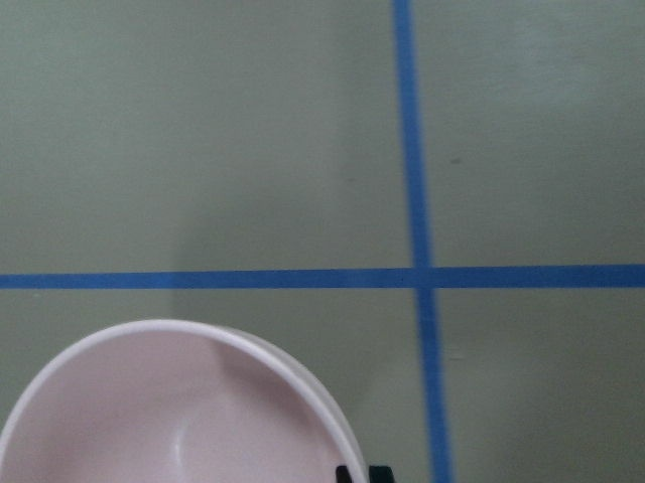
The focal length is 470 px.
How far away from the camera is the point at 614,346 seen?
7.81 inches

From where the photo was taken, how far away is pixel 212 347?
0.185m

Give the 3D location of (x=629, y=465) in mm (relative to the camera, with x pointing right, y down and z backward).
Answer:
(128, 94, -193)

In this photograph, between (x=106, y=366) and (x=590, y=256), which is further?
(x=590, y=256)

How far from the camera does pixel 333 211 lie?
0.247m

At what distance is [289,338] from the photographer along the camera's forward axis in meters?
0.250

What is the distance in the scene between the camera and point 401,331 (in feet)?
0.753

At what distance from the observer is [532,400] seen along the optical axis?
8.16 inches

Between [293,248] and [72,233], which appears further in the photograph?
[72,233]

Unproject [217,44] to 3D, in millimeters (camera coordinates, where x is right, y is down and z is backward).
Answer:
(-64, -119, -282)

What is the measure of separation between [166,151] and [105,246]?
0.074 metres

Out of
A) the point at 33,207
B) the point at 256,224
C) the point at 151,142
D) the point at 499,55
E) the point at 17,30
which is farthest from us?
the point at 17,30

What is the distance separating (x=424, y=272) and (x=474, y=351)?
0.043 m

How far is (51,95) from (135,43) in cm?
7.7

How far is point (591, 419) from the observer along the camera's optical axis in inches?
7.83

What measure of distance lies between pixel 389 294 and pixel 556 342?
78mm

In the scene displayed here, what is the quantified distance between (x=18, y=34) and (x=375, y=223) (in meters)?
0.310

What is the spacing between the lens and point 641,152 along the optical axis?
0.201m

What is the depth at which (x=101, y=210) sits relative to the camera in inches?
11.91

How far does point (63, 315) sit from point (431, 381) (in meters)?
0.239

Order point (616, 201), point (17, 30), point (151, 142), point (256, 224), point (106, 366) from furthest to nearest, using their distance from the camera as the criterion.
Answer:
1. point (17, 30)
2. point (151, 142)
3. point (256, 224)
4. point (616, 201)
5. point (106, 366)

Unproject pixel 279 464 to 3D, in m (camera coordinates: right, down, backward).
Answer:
(-0.018, 0.095, -0.196)

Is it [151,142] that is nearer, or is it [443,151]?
[443,151]
